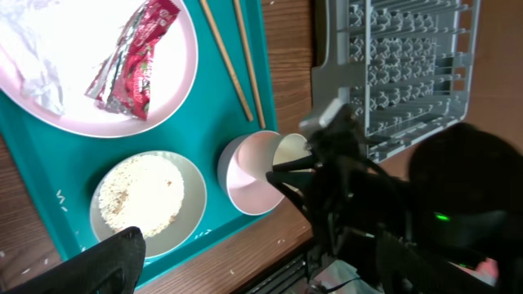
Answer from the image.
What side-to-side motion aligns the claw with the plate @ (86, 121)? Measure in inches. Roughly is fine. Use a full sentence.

In the left-right direction, the plate @ (86, 121) is displaced from the claw by 7 inches to the left.

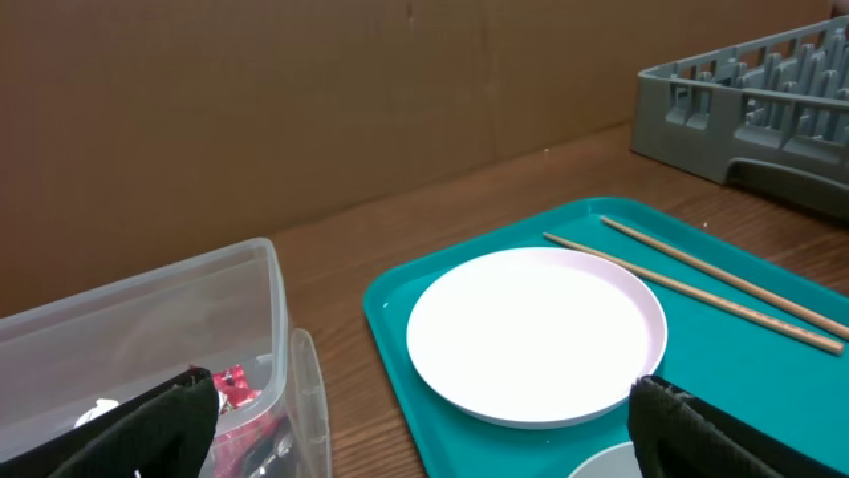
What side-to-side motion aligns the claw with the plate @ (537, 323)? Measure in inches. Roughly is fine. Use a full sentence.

In the left-right direction, the plate @ (537, 323) is displaced from the claw by 4 inches to the right.

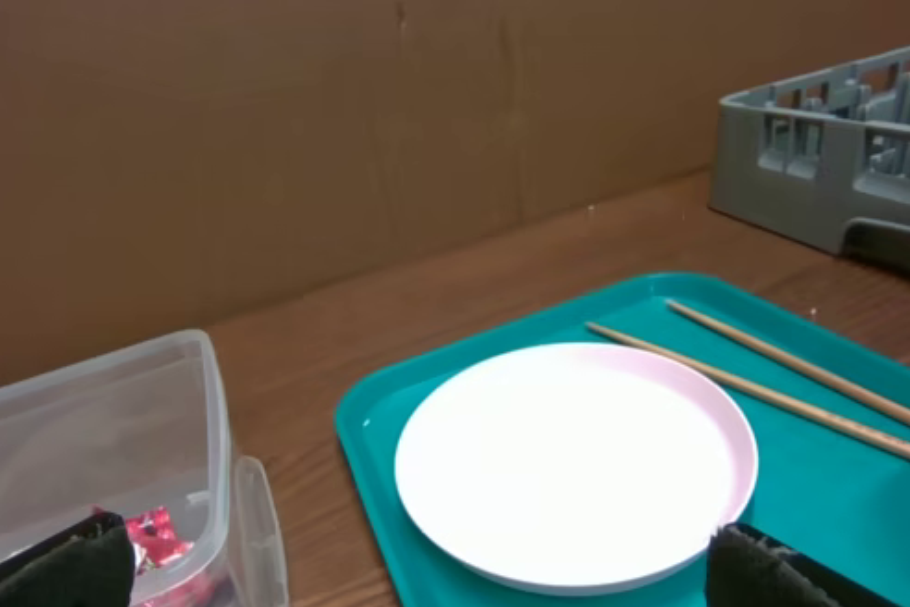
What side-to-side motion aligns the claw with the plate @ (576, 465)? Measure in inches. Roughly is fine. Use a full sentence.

In the left-right direction, the plate @ (576, 465) is displaced from the claw by 3 inches to the right.

